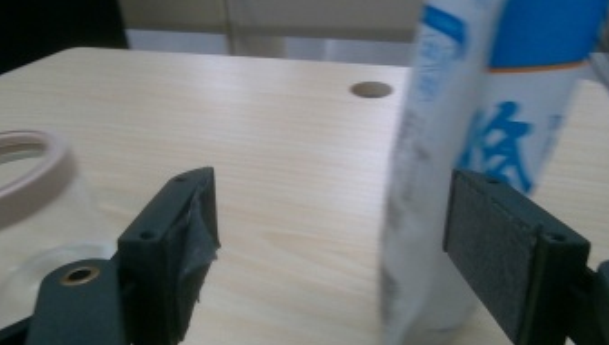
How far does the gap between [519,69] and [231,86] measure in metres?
0.394

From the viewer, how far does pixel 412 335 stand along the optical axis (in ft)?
0.597

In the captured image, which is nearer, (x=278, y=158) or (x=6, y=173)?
(x=6, y=173)

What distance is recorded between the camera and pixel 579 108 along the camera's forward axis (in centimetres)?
39.4

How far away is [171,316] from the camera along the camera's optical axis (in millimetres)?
72

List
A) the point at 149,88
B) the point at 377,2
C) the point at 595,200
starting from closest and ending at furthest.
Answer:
1. the point at 595,200
2. the point at 149,88
3. the point at 377,2

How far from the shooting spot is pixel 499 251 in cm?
8.1

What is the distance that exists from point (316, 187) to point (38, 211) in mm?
185

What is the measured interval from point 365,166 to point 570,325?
262 millimetres

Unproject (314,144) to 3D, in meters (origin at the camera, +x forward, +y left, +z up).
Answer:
(0.364, -0.009, 0.026)

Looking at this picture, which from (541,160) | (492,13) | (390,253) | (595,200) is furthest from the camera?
(595,200)

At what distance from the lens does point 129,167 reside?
1.141ft

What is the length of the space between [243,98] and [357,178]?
197 millimetres

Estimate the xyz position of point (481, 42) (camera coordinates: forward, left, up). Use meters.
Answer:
(0.123, -0.055, 0.041)

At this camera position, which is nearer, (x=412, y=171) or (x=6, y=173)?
(x=412, y=171)

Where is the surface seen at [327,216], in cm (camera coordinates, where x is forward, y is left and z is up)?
(28.1, -1.6, -3.1)

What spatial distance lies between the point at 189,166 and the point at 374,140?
6.60 inches

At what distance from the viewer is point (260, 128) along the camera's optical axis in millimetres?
394

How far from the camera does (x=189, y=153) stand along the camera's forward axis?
14.21 inches

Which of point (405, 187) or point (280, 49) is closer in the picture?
point (405, 187)

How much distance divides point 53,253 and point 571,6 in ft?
0.811

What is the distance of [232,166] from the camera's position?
1.118 ft

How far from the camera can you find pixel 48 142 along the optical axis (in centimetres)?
20.8
